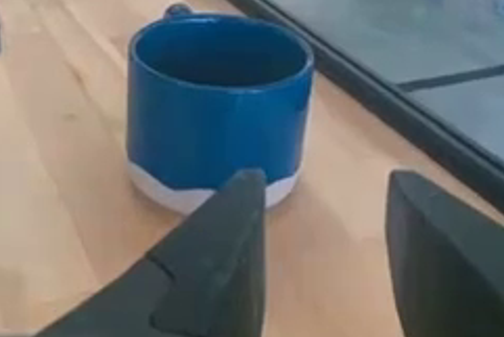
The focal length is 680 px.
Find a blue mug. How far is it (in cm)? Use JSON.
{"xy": [216, 107], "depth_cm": 33.4}
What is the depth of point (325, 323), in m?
0.31
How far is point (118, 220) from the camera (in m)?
0.36
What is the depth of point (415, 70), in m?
2.53
